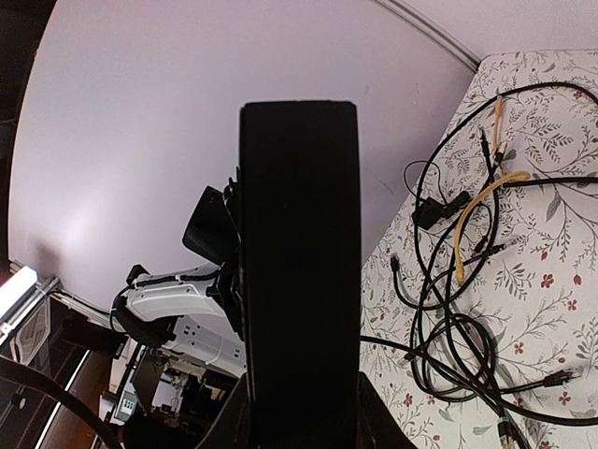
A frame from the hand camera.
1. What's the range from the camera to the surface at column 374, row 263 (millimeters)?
664 millimeters.
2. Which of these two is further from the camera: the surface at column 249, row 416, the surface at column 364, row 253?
The surface at column 364, row 253.
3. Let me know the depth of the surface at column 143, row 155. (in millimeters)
625 millimeters.
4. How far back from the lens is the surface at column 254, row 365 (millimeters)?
69 millimeters.
